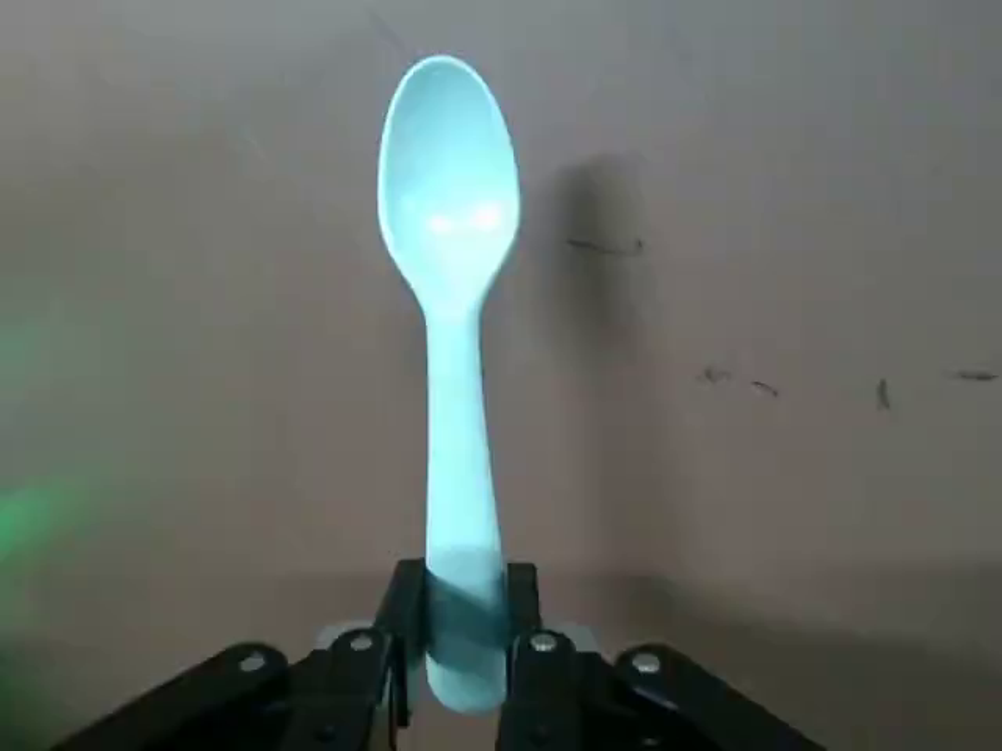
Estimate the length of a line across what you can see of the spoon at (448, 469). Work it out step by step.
True span: about 14.0 cm
Edges: (448, 57), (448, 706)
Span in pixels = 706 - 57 = 649 px
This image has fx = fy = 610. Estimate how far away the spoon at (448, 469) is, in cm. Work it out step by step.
Depth = focal length * true span / span in pixels = 610 * 14.0 / 649 = 13.2 cm
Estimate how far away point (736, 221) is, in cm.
15.4
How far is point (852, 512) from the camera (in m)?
0.166
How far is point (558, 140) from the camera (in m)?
0.165
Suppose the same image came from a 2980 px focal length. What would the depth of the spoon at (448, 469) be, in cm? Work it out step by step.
Depth = focal length * true span / span in pixels = 2980 * 14.0 / 649 = 64.3 cm
